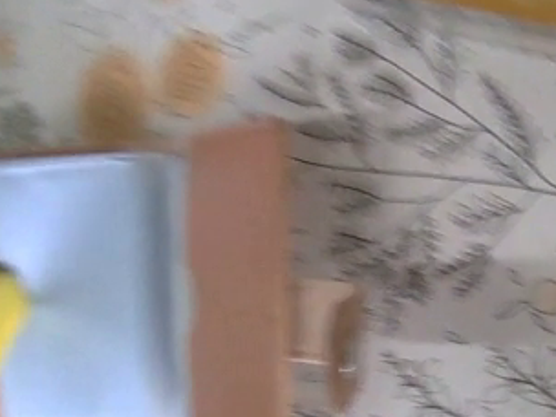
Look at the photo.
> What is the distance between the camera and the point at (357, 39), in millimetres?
204 mm
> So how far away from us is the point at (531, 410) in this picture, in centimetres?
17.7 cm
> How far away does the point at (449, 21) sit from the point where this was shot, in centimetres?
18.7 cm
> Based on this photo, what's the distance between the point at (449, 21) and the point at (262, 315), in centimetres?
9.2 cm
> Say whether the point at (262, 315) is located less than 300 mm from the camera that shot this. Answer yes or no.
yes
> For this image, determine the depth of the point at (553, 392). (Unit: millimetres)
173 mm
